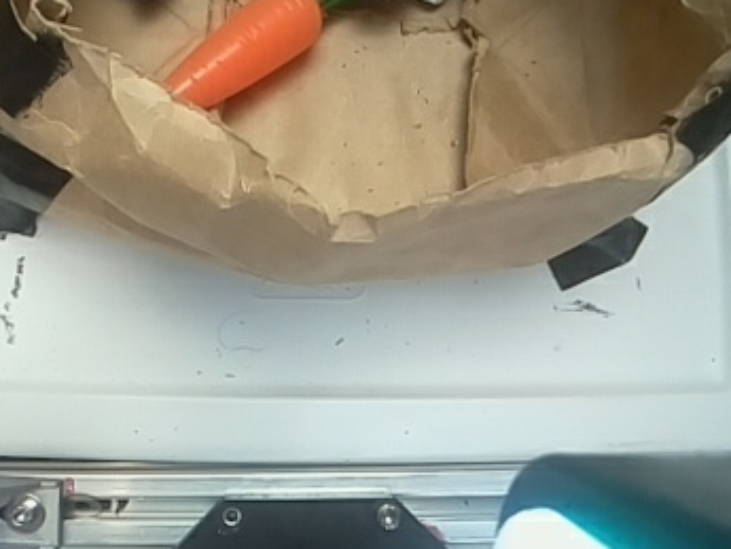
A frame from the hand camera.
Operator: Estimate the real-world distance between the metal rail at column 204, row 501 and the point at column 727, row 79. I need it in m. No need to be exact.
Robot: 0.22 m
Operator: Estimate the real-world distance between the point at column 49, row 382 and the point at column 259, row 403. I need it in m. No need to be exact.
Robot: 0.09 m
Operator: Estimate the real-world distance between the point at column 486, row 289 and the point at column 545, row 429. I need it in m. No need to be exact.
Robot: 0.06 m
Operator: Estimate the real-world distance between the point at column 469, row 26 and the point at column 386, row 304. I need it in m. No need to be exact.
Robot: 0.12 m
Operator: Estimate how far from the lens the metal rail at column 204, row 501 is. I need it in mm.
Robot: 274 mm
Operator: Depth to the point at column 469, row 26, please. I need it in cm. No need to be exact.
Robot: 30 cm
